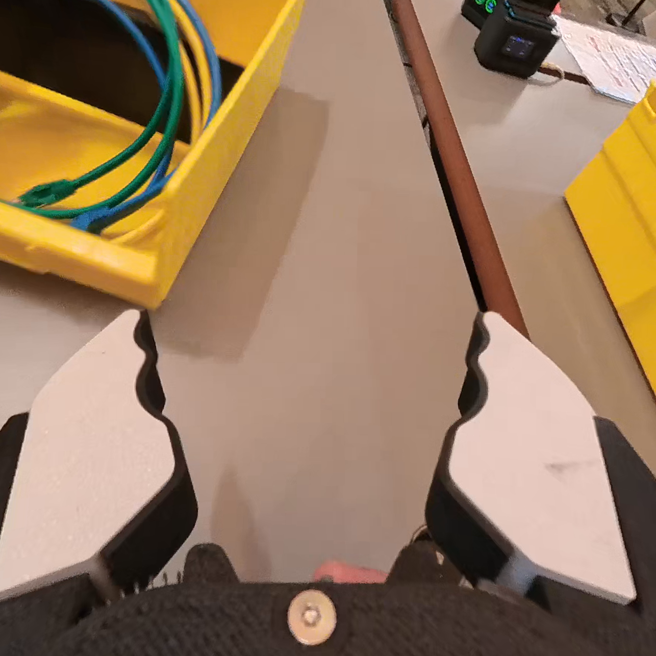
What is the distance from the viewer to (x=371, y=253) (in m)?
0.32

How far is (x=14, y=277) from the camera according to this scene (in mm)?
234

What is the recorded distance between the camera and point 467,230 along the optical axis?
1.239ft

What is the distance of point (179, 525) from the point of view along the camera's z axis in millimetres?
72

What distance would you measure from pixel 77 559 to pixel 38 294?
0.23m

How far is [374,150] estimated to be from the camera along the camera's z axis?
38.6 cm

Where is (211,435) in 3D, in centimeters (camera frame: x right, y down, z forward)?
(-6.5, 5.9, 22.5)

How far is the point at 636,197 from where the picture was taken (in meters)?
0.33

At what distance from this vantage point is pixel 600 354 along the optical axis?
1.049ft

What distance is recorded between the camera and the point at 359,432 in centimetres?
25.0

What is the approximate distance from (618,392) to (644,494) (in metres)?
0.28

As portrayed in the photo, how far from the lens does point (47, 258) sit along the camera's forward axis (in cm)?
20.3

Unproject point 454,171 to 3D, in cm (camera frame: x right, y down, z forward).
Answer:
(12.1, -15.3, 40.6)

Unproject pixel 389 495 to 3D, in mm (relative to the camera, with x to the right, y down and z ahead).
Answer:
(34, 96, 236)
